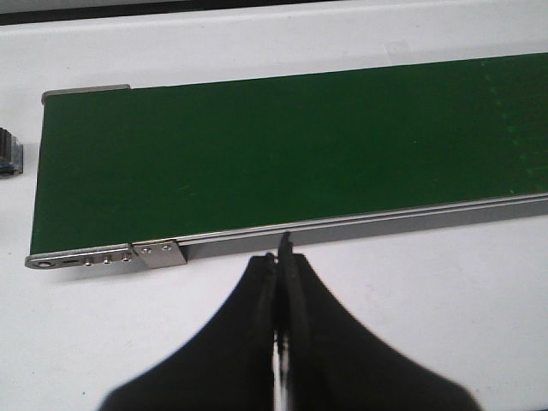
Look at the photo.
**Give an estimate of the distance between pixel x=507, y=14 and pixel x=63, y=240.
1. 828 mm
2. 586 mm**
2. 586 mm

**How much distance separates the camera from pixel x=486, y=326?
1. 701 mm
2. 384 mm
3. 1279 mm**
2. 384 mm

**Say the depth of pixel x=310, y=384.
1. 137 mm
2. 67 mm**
2. 67 mm

